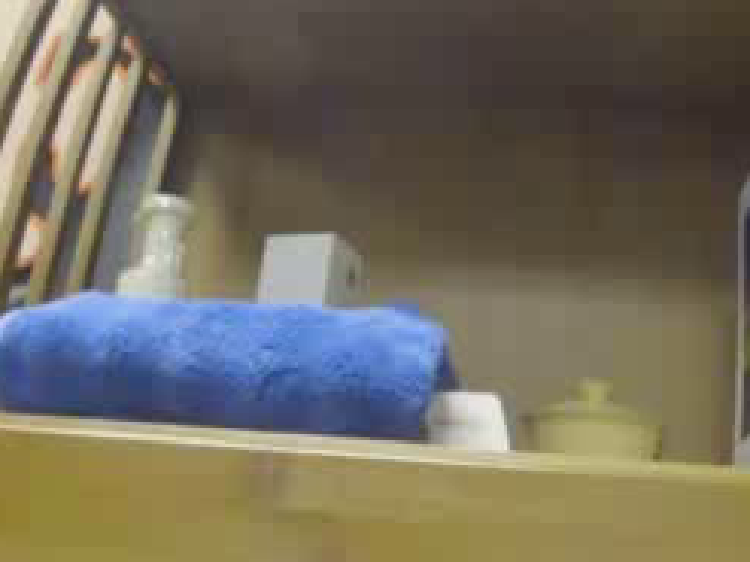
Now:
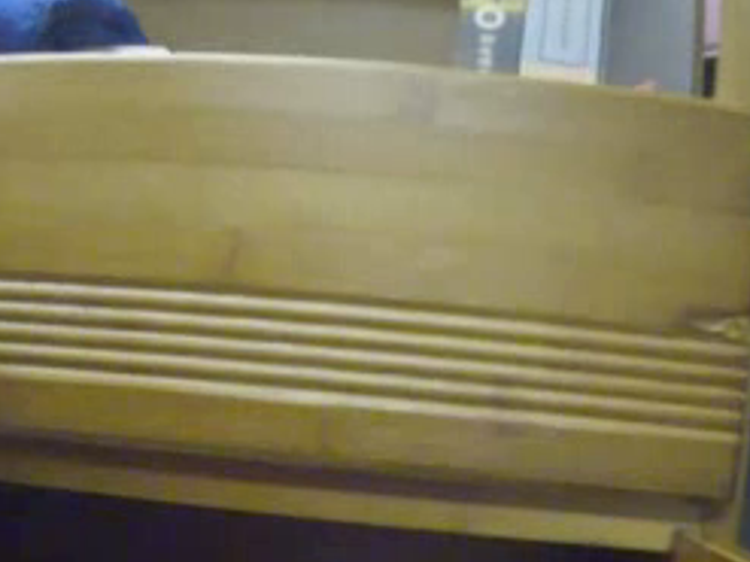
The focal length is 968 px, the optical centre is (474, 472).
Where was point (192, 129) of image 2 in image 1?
[641, 560]
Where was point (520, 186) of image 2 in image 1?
out of view
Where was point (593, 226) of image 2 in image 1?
out of view
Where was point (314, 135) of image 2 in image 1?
out of view
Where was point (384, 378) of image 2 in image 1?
out of view
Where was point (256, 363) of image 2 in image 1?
out of view
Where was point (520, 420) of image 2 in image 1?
out of view
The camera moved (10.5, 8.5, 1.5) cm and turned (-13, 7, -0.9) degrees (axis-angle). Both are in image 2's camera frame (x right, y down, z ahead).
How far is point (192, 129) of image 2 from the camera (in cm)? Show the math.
In image 1: (641, 560)
Lens distortion: too large to triangulate
Depth ≈ 27.9 cm
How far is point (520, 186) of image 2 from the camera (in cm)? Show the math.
In image 1: out of view, so can't triangulate
Depth ≈ 28.2 cm
